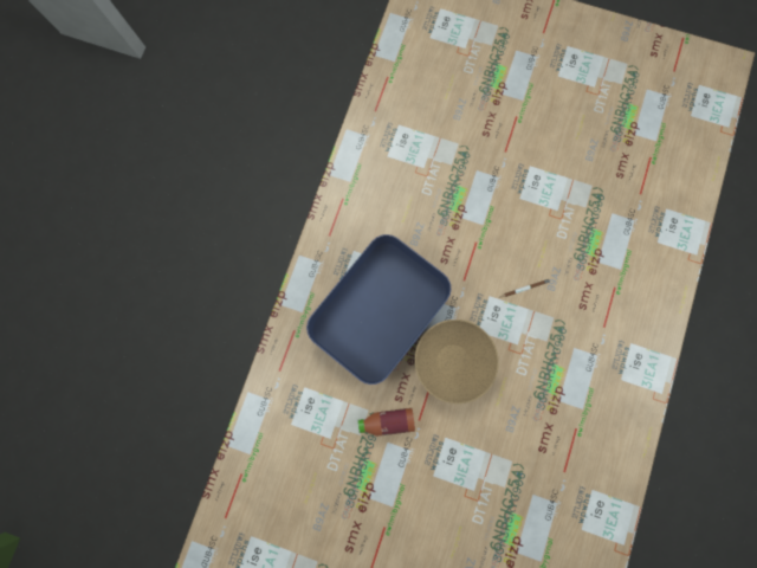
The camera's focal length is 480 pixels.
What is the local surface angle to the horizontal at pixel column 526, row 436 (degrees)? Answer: roughly 0 deg
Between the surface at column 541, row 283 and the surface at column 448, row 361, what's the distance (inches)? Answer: roughly 11 inches
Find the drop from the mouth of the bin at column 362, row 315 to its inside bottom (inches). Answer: roughly 3 inches
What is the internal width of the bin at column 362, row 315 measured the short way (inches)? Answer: roughly 8 inches
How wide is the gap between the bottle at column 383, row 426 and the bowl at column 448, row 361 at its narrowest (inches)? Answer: roughly 2 inches
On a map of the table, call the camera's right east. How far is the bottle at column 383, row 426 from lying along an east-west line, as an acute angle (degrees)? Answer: roughly 7 deg
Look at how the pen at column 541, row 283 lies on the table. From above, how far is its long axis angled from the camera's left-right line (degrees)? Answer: roughly 18 deg
